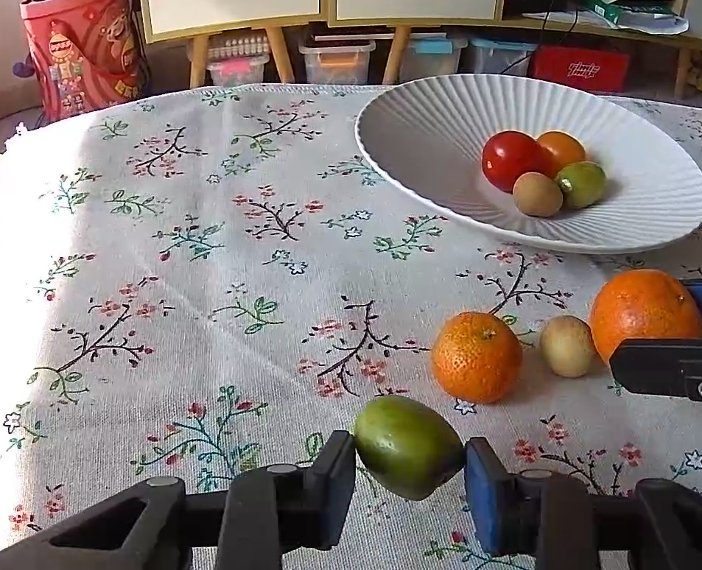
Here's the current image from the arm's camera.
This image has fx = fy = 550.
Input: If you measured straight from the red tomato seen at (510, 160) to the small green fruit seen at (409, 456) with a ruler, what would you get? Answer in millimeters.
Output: 213 mm
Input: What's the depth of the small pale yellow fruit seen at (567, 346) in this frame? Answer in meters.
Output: 0.211 m
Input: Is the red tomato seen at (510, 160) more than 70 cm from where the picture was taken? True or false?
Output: false
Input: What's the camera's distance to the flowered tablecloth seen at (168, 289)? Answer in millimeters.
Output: 261 mm
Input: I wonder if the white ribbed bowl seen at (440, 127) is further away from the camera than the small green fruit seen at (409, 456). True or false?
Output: true
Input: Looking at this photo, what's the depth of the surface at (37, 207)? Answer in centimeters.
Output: 31.0 cm
